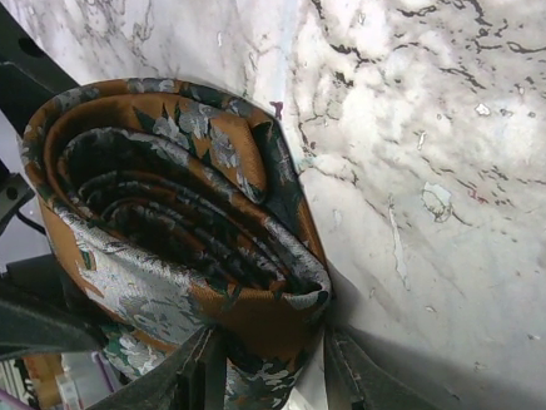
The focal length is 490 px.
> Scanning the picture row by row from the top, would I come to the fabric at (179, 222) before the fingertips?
yes
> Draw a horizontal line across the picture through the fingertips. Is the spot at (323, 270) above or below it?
above
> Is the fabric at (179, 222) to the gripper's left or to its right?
left
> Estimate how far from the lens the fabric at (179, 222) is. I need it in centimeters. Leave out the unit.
16.2
